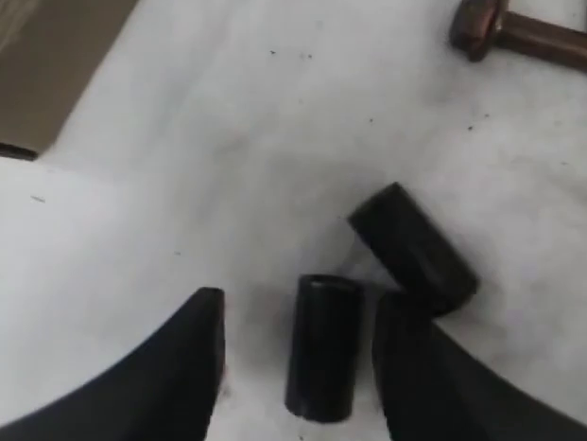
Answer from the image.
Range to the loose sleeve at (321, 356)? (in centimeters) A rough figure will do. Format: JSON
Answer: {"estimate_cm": 12}
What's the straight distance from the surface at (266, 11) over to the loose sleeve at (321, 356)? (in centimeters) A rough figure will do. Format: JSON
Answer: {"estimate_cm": 10}
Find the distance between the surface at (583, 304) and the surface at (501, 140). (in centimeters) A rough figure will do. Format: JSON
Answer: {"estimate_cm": 5}
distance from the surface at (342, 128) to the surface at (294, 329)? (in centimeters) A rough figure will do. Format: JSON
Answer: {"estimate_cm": 6}
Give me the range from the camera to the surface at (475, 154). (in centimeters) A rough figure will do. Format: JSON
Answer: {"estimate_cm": 13}
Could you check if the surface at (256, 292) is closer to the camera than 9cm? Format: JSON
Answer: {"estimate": false}
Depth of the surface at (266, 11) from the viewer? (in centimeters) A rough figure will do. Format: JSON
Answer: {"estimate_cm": 14}
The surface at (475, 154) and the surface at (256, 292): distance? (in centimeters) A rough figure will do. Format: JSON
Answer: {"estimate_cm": 7}
